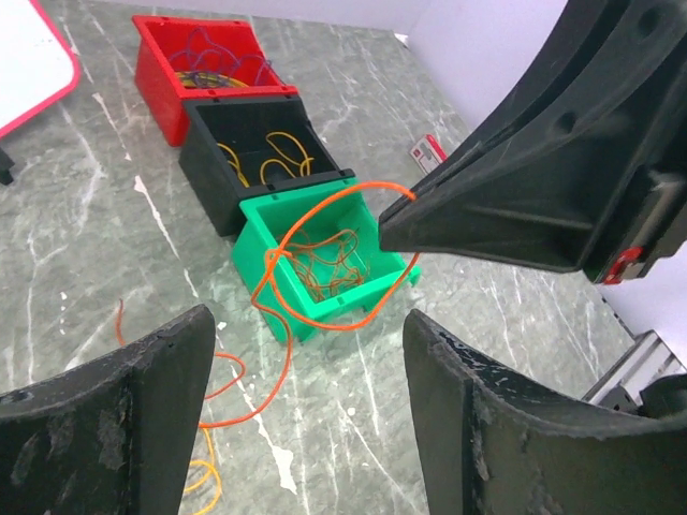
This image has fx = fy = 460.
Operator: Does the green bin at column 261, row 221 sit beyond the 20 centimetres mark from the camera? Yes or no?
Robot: Yes
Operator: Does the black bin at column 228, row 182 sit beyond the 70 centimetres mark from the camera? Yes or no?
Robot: No
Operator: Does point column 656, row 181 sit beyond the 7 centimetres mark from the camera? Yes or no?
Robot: Yes
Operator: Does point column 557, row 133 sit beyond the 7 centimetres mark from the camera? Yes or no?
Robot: Yes
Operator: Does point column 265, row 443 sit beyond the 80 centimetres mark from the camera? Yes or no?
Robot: No
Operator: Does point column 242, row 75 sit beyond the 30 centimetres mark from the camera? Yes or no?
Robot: Yes
